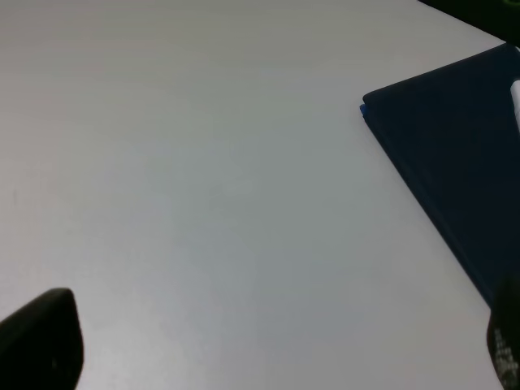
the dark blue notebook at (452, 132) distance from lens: 0.423 metres
